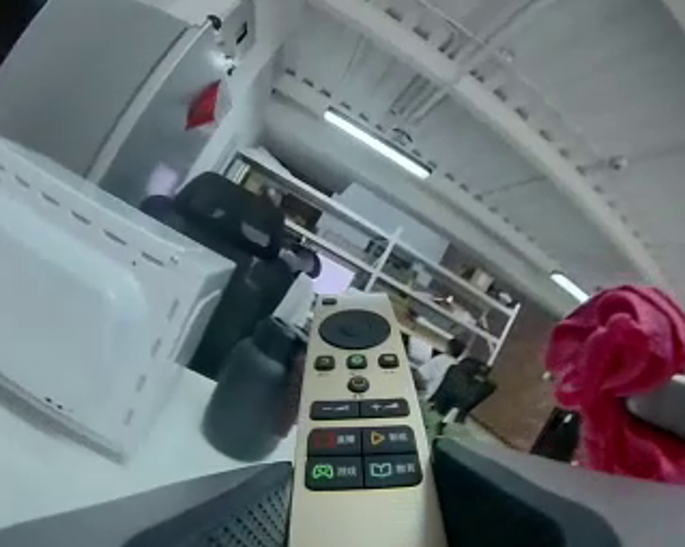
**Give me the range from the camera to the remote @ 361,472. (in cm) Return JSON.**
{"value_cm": 9.8}

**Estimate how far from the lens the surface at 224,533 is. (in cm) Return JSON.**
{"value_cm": 6.3}

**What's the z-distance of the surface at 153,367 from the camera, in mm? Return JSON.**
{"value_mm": 311}

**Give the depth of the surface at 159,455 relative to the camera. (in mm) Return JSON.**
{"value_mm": 363}

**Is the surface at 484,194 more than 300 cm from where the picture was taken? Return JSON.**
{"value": true}

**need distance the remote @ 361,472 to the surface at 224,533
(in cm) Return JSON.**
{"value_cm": 5.0}

